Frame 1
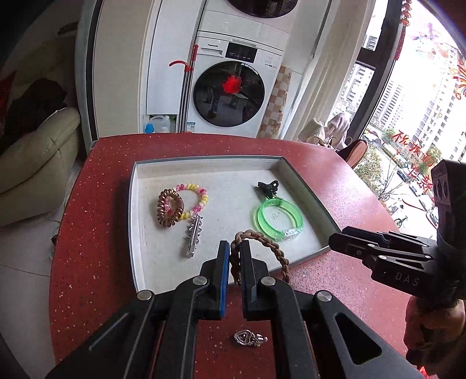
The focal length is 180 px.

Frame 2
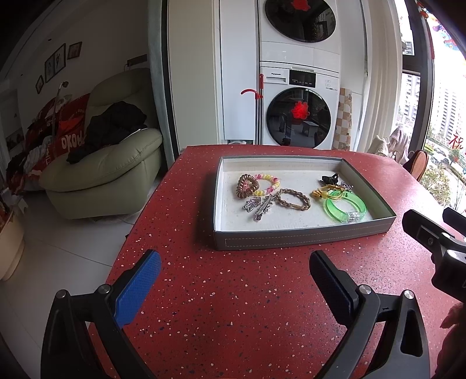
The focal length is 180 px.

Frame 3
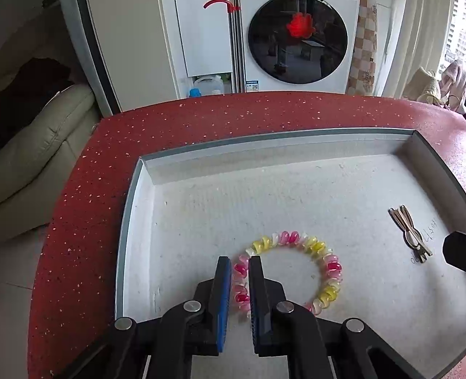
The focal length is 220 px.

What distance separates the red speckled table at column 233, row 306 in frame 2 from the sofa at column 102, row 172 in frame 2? about 92.7 centimetres
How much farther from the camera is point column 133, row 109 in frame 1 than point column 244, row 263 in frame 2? 50.3 centimetres
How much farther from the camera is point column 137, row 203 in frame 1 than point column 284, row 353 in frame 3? 17.1 centimetres
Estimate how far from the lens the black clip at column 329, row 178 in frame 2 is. about 31.7 centimetres
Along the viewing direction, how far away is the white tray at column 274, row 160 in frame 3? about 19.6 centimetres
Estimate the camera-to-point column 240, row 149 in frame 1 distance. about 41.4 centimetres
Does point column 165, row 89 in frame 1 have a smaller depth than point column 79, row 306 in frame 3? no
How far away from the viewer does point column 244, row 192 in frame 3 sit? about 18.4 centimetres
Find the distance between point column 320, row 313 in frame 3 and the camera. about 11.6 centimetres
